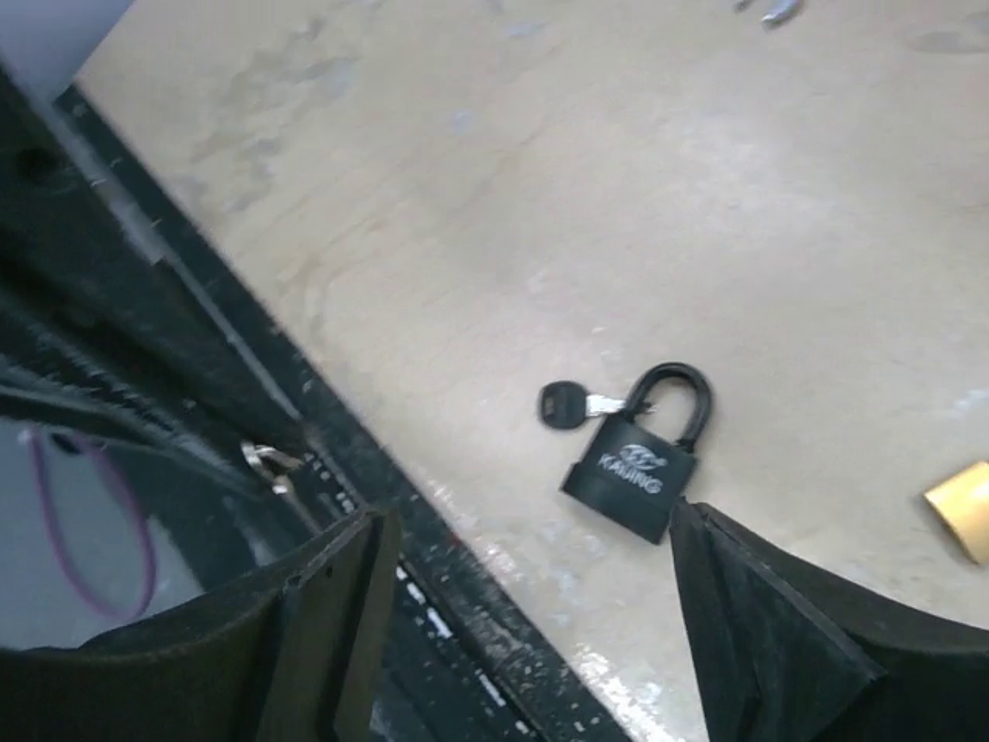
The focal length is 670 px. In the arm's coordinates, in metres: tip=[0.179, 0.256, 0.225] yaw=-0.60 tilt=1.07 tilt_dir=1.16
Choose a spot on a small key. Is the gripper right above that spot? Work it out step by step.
Small key: pixel (567, 405)
Where the gripper would land: (671, 517)
Error right in the image ≈ -0.053 m
Error up in the image ≈ 0.060 m
Image right, in the arm's axes = (cos(yaw), sin(yaw)) = (cos(-0.60), sin(-0.60)) = (0.825, -0.565)
Image up, in the arm's axes = (-sin(yaw), cos(yaw)) = (0.565, 0.825)
Move = error right × image right + error up × image up = -0.053 × (0.825, -0.565) + 0.060 × (0.565, 0.825) = (-0.010, 0.079) m
Target = tip + move = (0.179, 0.256) + (-0.010, 0.079) = (0.169, 0.335) m
Length of the move = √((-0.010)² + 0.079²) = 0.080 m
Lined up (within 0.02 m)? 0.080 ≥ 0.02, so no
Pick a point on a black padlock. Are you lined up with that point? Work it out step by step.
Black padlock: pixel (631, 475)
Where the gripper would land: (671, 517)
Error right in the image ≈ -0.015 m
Error up in the image ≈ 0.020 m
Image right, in the arm's axes = (cos(yaw), sin(yaw)) = (cos(-0.60), sin(-0.60)) = (0.825, -0.565)
Image up, in the arm's axes = (-sin(yaw), cos(yaw)) = (0.565, 0.825)
Move = error right × image right + error up × image up = -0.015 × (0.825, -0.565) + 0.020 × (0.565, 0.825) = (-0.001, 0.025) m
Target = tip + move = (0.179, 0.256) + (-0.001, 0.025) = (0.178, 0.281) m
Length of the move = √((-0.001)² + 0.025²) = 0.025 m
Lined up (within 0.02 m)? 0.025 ≥ 0.02, so no
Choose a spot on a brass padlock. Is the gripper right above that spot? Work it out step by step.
Brass padlock: pixel (977, 503)
Where the gripper would land: (671, 517)
Error right in the image ≈ 0.137 m
Error up in the image ≈ 0.005 m
Image right, in the arm's axes = (cos(yaw), sin(yaw)) = (cos(-0.60), sin(-0.60)) = (0.825, -0.565)
Image up, in the arm's axes = (-sin(yaw), cos(yaw)) = (0.565, 0.825)
Move = error right × image right + error up × image up = 0.137 × (0.825, -0.565) + 0.005 × (0.565, 0.825) = (0.116, -0.073) m
Target = tip + move = (0.179, 0.256) + (0.116, -0.073) = (0.295, 0.183) m
Length of the move = √(0.116² + (-0.073)²) = 0.137 m
Lined up (within 0.02 m)? 0.137 ≥ 0.02, so no
